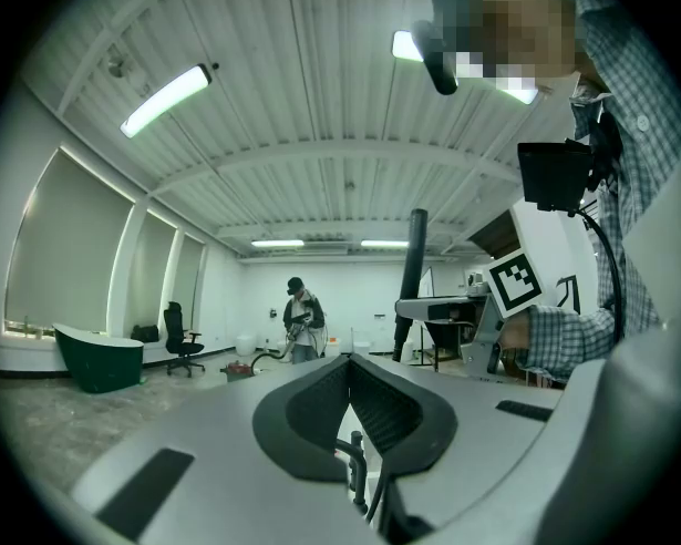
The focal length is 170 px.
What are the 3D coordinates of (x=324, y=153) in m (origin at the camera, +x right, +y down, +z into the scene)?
(-0.167, -1.246, 1.528)

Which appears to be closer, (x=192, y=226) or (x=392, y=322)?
(x=192, y=226)

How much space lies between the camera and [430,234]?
10.893 feet

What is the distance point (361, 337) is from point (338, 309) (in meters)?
0.947

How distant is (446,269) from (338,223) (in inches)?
138.39

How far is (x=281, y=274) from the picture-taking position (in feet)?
15.154

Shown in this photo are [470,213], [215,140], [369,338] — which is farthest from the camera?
[369,338]

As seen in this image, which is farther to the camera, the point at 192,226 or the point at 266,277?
the point at 266,277

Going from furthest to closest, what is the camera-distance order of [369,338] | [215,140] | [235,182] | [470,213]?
[369,338] → [470,213] → [235,182] → [215,140]

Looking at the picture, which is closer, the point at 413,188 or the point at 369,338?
the point at 413,188

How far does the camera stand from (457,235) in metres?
3.230

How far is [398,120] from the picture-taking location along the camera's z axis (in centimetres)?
127.3

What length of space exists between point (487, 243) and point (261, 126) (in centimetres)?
452.3

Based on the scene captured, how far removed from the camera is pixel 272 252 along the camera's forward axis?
4.637 meters

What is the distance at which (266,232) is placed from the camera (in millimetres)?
3183

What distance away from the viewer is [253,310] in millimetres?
4411

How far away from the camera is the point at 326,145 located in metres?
1.518

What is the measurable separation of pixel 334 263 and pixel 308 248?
85.9 centimetres

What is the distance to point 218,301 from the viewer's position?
12.024 ft

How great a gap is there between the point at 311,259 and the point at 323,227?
1.310 m

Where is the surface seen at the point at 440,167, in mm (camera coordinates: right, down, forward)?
(1320, -1394, 1805)

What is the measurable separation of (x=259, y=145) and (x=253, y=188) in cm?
85.5

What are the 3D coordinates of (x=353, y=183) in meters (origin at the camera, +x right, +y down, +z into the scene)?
(0.191, -1.302, 2.261)
